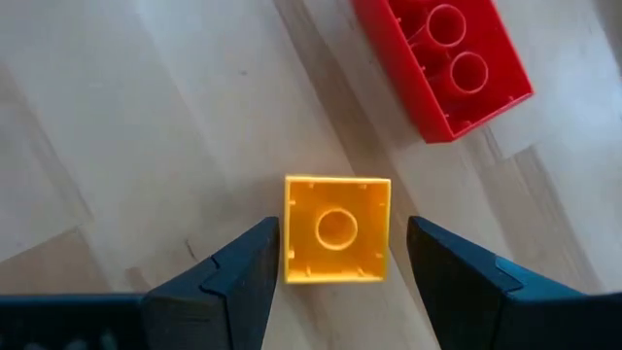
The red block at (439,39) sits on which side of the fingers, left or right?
Right, judging by the image.
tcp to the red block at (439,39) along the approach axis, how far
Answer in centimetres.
Approx. 1.3 centimetres.
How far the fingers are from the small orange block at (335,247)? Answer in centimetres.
Looks like 1.3 centimetres.
